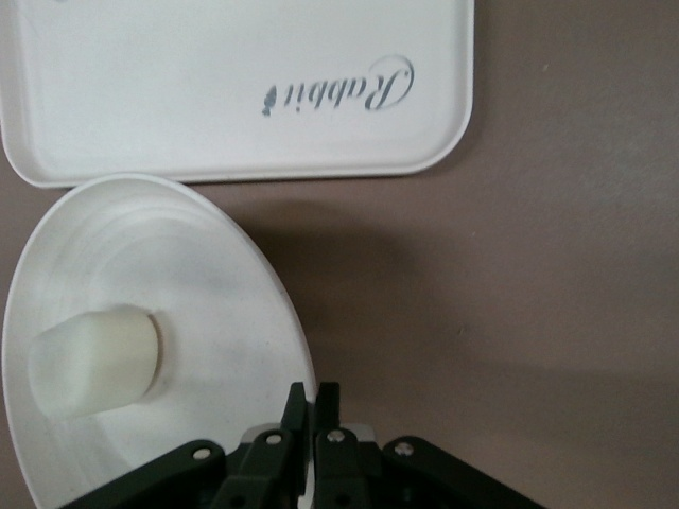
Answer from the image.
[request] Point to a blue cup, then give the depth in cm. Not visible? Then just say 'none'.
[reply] none
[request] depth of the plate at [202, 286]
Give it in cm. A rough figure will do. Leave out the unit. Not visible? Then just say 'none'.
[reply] 20
